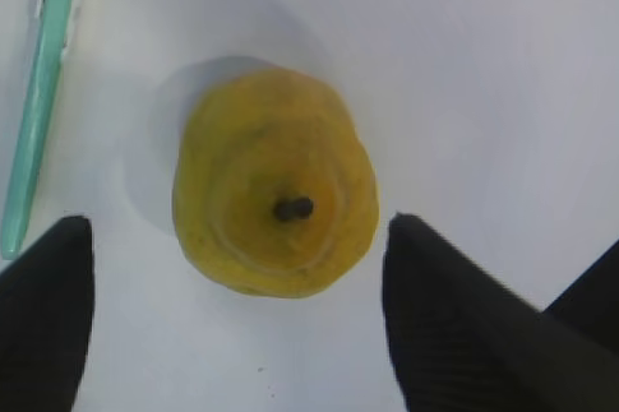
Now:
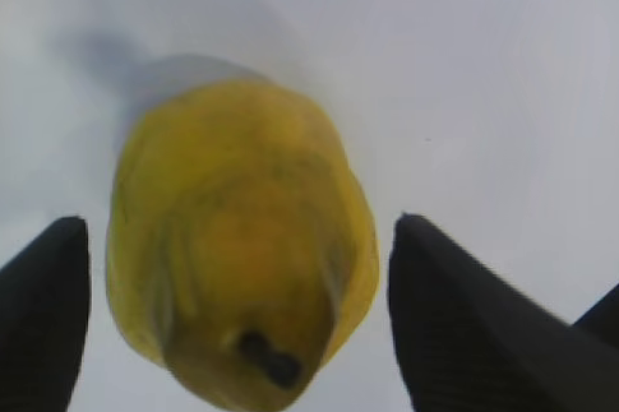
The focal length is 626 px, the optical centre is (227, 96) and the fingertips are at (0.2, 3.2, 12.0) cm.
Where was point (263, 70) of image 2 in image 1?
[294, 68]
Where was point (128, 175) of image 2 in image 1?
[195, 129]
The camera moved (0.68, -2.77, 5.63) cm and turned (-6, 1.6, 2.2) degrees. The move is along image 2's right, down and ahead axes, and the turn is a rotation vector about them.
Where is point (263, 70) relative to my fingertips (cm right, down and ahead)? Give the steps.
Same point in image 1: (294, 68)
Lens distortion: small
Corrected for the turn = (294, 68) rotated by (6, -1.6, -2.2) degrees = (275, 0)
Shift in y = 0 - 70 = -70 px
Pixels from centre = 0 - 96 = -96 px
Depth = (focal length × move down - pixels from centre × move ahead) / shift = (626 × (-2.77) - (-96) × 5.63) / (-70) = (-1734.02 - (-540.48)) / (-70) = -1193.54 / (-70) = 17.1 cm
Right of the camera = (x - centre x) × depth / focal length = (263 - 227) × 17.1 / 626 = 1.0 cm
Down from the camera = (y - centre y) × depth / focal length = (70 - 96) × 17.1 / 626 = -0.7 cm
Offset = (right, down, depth) - fingertips = (1.0, -0.7, 17.1) - (0.2, 3.2, 12.0) = (0.8, -3.9, 5.1) cm
Between the fingers? no
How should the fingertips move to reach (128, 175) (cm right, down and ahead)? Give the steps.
Same point in image 1: (195, 129)
Lens distortion: small
Corrected for the turn = (195, 129) rotated by (6, -1.6, -2.2) degrees = (177, 65)
Shift in y = 65 - 175 = -110 px
Pixels from centre = 65 - 96 = -31 px
Depth = (focal length × move down - pixels from centre × move ahead) / shift = (626 × (-2.77) - (-31) × 5.63) / (-110) = (-1734.02 - (-174.53)) / (-110) = -1559.49 / (-110) = 14.2 cm
Right of the camera = (x - centre x) × depth / focal length = (128 - 227) × 14.2 / 626 = -2.2 cm
Down from the camera = (y - centre y) × depth / focal length = (175 - 96) × 14.2 / 626 = 1.8 cm
Offset = (right, down, depth) - fingertips = (-2.2, 1.8, 14.2) - (0.2, 3.2, 12.0) = (-2.4, -1.4, 2.2) cm
Between the fingers? no
